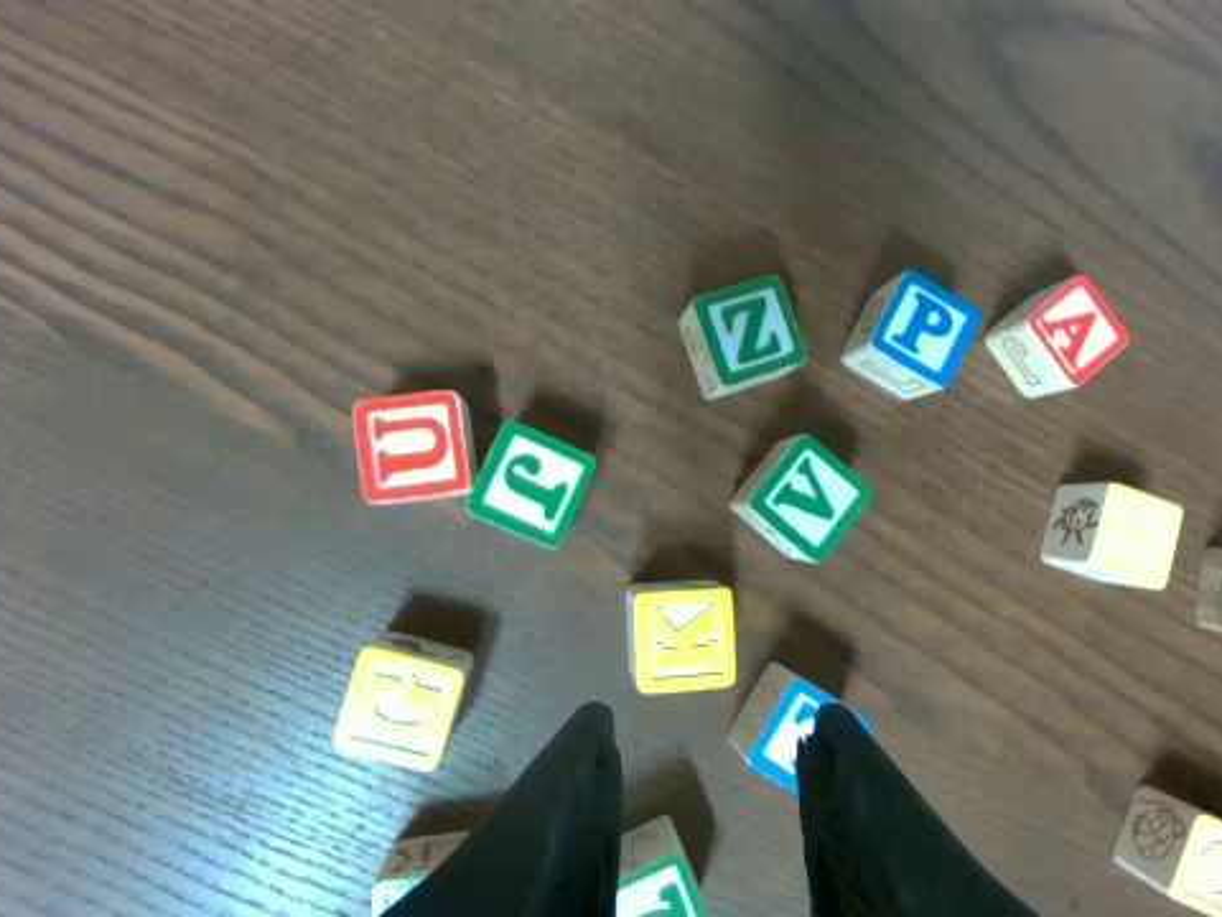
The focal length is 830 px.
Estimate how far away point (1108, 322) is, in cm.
28.2
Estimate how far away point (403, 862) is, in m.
0.243
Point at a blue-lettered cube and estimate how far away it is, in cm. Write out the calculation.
Position in the image: (920, 322)
Edges: (881, 388), (942, 288)
Apparent size = √((942 − 881)² + (388 − 288)²) = 117 px
Real size ≈ 3.9 cm
Distance = focal length × real size / apparent size = 830 × 3.9 / 117 = 27.7 cm
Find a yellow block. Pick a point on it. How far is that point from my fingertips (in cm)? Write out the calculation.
Where the fingertips would meet: pixel (694, 751), depth ≈ 9.5 cm
Yellow block: pixel (683, 620), depth ≈ 25.0 cm
Forward = object depth − fingertip depth = 25.0 − 9.5 = 15.5 cm
Right of the fingertips ≈ -0.5 cm
Down from the fingertips ≈ 1.5 cm
Distance = √(forward² + right² + down²) = √(15.5² + (-0.5)² + 1.5²) = 15.6 cm
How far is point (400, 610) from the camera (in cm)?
26.5
